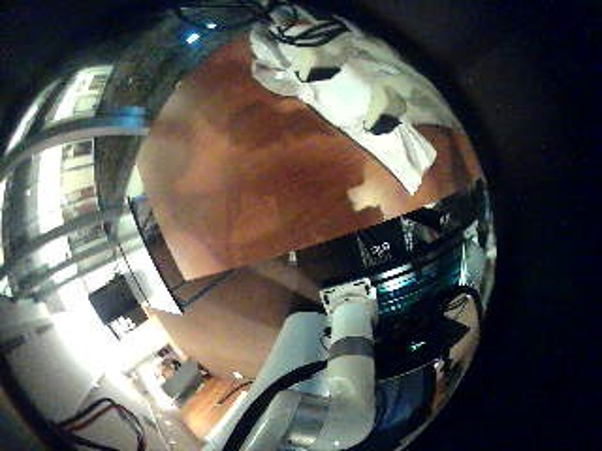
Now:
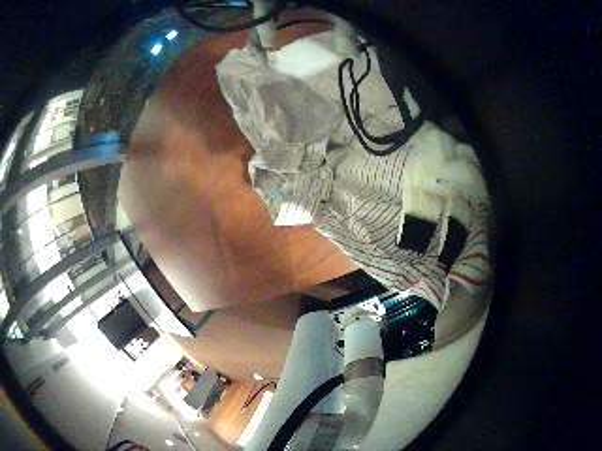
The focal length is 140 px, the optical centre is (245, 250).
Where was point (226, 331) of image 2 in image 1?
[214, 322]
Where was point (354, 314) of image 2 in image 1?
[344, 295]
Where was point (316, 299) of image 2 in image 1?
[307, 300]
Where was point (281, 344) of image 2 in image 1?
[265, 342]
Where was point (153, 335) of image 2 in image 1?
[141, 317]
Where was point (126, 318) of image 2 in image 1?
[119, 295]
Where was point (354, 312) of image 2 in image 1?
[344, 293]
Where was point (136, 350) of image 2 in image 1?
[122, 329]
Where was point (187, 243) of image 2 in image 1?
[194, 204]
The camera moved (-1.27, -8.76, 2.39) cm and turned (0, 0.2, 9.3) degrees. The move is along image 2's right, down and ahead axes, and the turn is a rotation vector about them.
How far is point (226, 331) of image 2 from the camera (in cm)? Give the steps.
Match in image 1: (214, 322)
Lens distortion: too large to triangulate
Estimated depth ≈ 217.2 cm
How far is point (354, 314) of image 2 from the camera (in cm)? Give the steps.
Match in image 1: (344, 295)
Lens distortion: too large to triangulate
Estimated depth ≈ 27.0 cm
